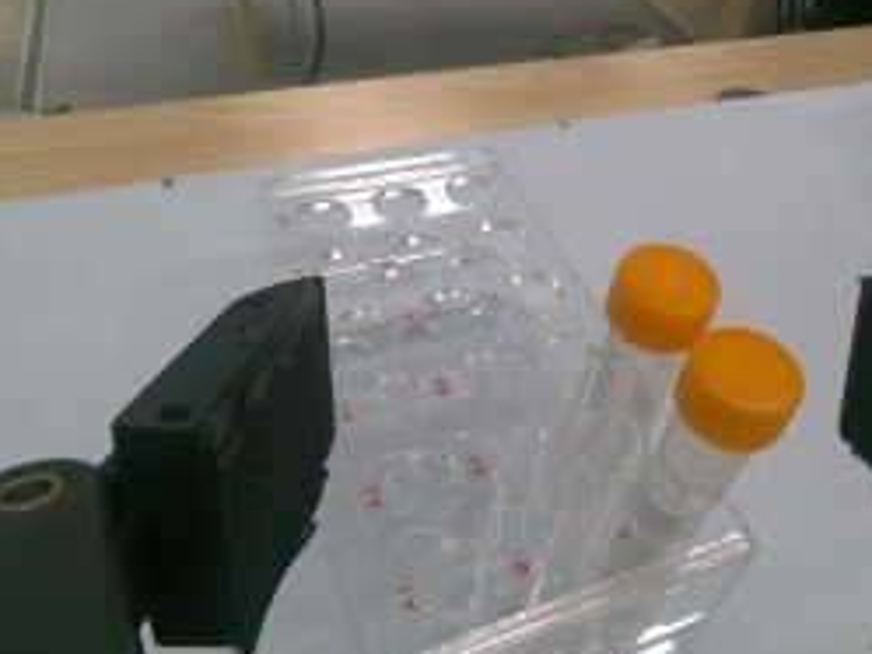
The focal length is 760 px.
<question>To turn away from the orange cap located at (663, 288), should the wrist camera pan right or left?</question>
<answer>left</answer>
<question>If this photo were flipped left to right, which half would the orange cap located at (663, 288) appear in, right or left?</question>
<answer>left</answer>
